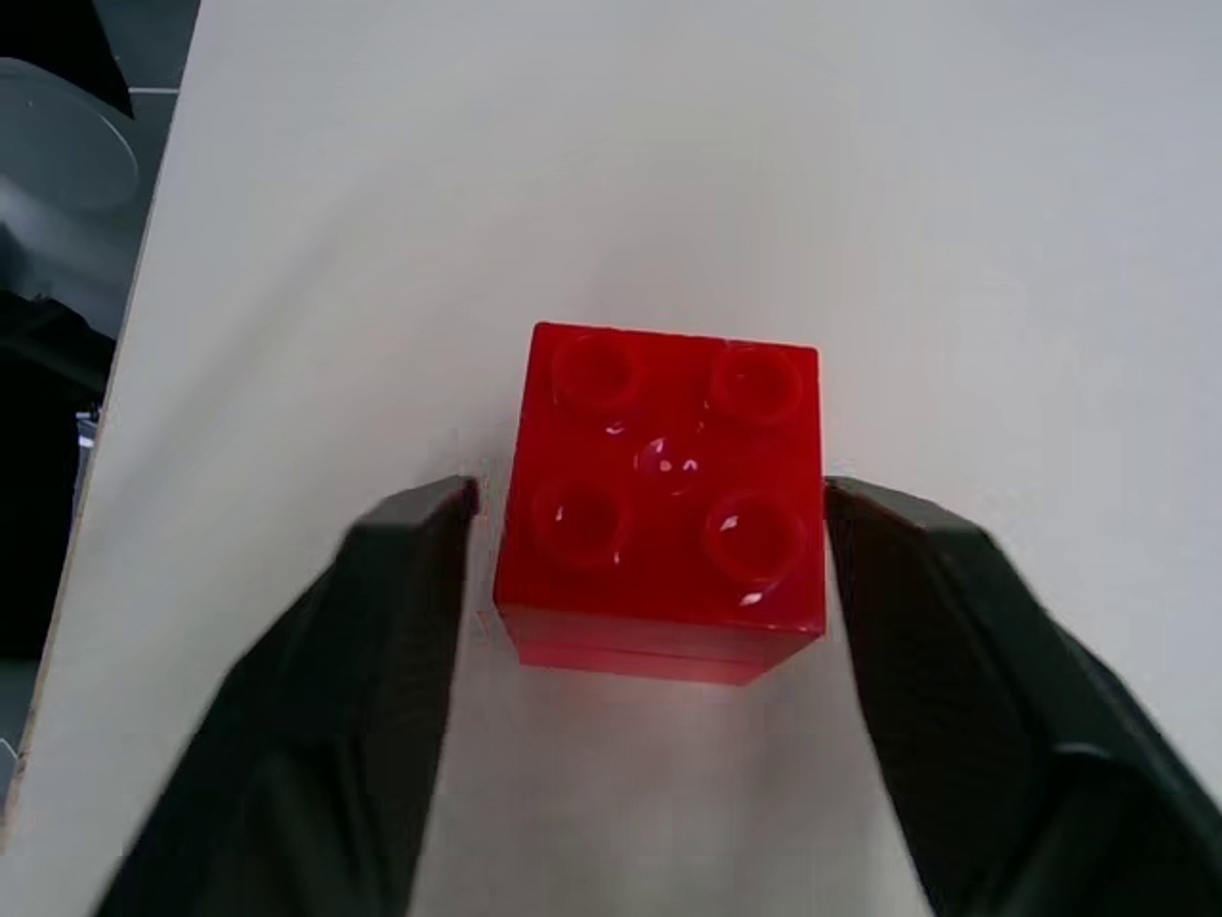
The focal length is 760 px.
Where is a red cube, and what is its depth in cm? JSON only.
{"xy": [663, 535], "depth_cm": 8.2}
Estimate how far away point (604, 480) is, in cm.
8.2
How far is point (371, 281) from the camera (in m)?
0.136
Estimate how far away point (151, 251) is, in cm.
13.9
